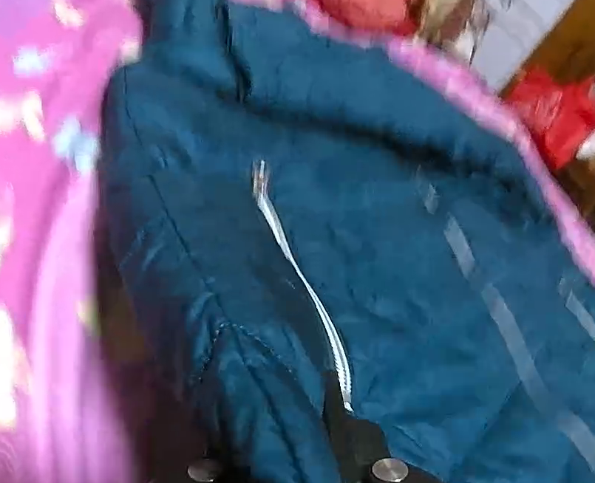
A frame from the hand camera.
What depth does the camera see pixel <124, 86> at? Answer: roughly 25.5 centimetres
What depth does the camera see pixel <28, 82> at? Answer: roughly 24.7 centimetres
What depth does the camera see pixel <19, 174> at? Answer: roughly 19.4 centimetres
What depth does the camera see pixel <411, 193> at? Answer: roughly 35.0 centimetres
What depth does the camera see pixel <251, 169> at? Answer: roughly 26.7 centimetres
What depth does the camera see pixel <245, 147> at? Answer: roughly 27.7 centimetres
